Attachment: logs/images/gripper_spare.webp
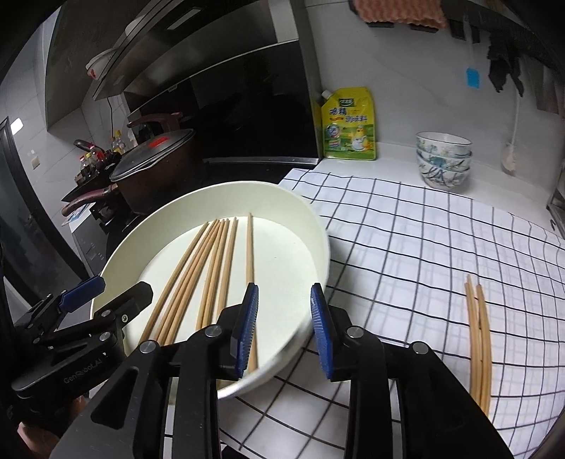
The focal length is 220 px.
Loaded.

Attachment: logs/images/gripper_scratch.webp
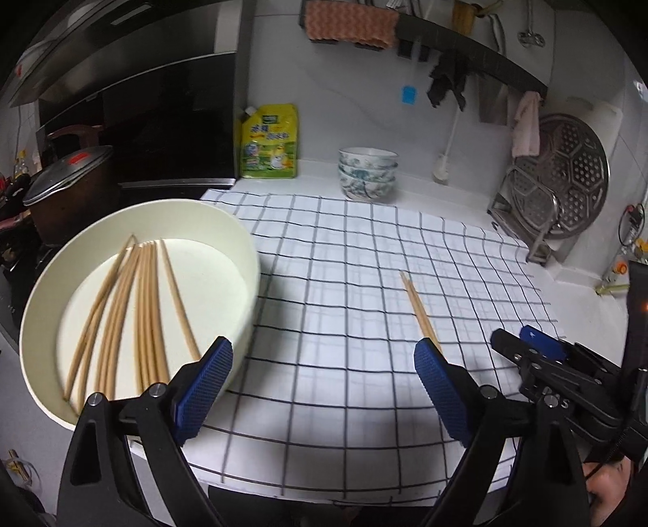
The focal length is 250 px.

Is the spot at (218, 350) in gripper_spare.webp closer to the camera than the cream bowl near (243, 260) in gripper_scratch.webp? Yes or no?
yes

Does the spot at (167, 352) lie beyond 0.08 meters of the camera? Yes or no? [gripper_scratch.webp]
yes

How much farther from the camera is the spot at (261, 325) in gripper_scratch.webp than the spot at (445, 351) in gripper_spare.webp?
0.099 meters

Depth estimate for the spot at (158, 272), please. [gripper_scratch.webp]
0.252 meters

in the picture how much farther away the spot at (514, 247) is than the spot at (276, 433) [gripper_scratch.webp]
0.237 meters

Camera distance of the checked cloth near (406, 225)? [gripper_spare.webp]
0.287 meters

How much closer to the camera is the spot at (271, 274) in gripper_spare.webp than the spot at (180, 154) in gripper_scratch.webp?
0.207 meters

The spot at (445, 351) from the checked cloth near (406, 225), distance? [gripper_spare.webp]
0.191 meters

